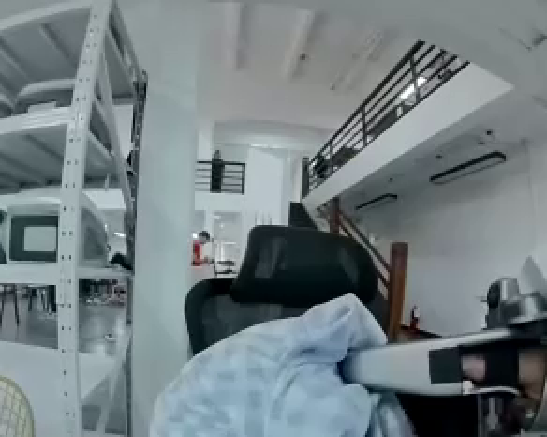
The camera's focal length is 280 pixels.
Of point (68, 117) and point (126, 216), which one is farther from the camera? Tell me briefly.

Point (126, 216) is more distant.

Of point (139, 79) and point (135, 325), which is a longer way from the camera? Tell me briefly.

That would be point (139, 79).

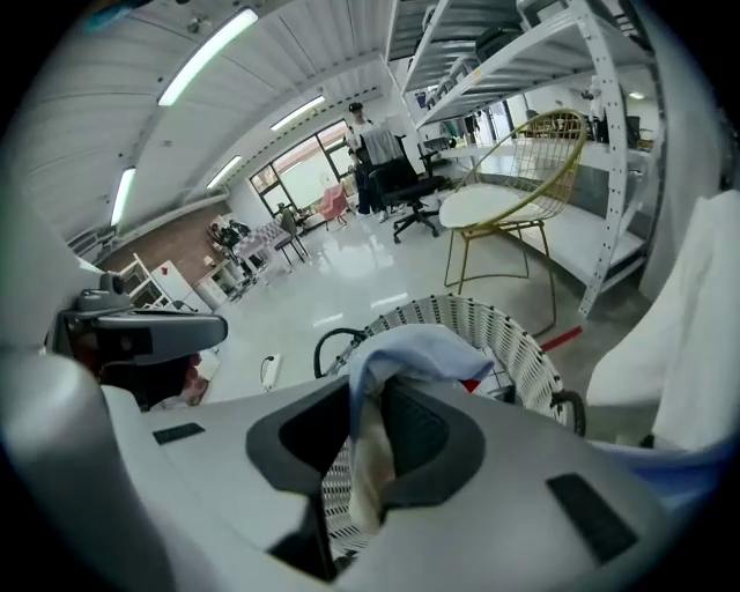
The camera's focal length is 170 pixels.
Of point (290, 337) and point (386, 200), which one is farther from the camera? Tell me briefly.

Point (386, 200) is more distant.

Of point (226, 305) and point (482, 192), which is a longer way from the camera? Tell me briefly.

That would be point (226, 305).

